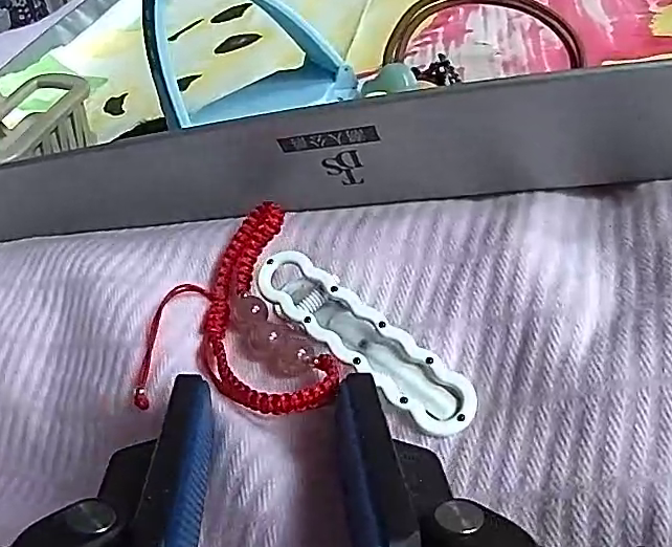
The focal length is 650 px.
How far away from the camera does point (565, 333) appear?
0.12 meters

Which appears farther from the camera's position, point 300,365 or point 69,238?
point 69,238

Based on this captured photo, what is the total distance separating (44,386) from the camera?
0.509 ft

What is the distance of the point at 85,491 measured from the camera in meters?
0.13

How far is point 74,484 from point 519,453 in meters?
0.10

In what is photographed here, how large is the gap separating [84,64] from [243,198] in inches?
8.12

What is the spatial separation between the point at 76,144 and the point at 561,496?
197 mm

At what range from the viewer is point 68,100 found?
0.21m

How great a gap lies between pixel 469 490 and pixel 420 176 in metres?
0.08

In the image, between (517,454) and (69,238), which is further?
(69,238)

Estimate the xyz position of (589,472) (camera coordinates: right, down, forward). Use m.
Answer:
(0.042, 0.033, 0.097)

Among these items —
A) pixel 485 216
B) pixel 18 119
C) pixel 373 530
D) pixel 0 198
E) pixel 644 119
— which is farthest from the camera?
pixel 18 119

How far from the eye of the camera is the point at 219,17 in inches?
12.63

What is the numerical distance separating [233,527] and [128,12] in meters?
0.34

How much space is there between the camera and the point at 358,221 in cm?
15.7

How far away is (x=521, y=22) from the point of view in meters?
0.22

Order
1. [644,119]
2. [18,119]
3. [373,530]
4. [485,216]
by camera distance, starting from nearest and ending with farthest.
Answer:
1. [373,530]
2. [644,119]
3. [485,216]
4. [18,119]

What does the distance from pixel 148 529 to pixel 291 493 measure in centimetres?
3.7

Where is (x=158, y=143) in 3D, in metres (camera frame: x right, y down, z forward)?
(-0.044, -0.033, 0.155)

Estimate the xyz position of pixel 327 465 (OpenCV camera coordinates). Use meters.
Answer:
(-0.001, 0.035, 0.113)

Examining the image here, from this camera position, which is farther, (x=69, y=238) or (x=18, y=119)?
(x=18, y=119)

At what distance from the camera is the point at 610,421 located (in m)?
0.10

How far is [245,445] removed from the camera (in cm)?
11.9
